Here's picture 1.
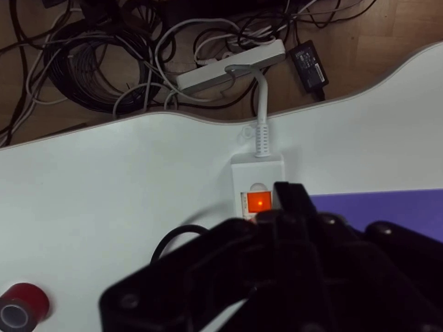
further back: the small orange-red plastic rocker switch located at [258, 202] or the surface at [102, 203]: the surface at [102, 203]
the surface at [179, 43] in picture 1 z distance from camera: 97.7 centimeters
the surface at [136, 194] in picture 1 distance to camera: 35.0 centimeters
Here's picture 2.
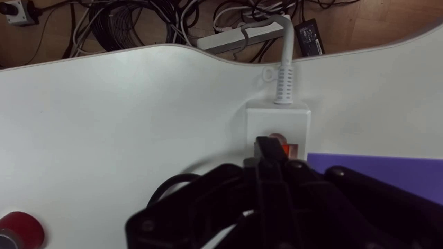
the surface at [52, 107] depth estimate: 24.4 centimeters
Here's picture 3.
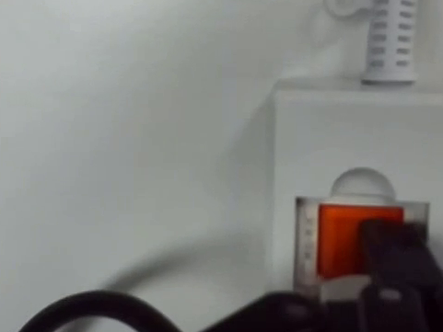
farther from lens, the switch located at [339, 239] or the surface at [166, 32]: the surface at [166, 32]
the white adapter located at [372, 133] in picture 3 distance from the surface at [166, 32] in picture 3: 7.5 centimeters
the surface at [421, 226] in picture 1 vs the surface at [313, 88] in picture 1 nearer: the surface at [421, 226] in picture 1
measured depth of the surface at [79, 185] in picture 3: 21.7 centimeters
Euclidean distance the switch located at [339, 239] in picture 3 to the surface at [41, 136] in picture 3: 10.2 centimeters
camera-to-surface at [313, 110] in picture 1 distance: 31.7 centimeters
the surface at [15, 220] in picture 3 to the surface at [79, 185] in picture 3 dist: 2.5 centimeters
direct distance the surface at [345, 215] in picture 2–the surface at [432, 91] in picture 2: 19.1 centimeters
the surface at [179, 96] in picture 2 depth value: 22.9 centimeters
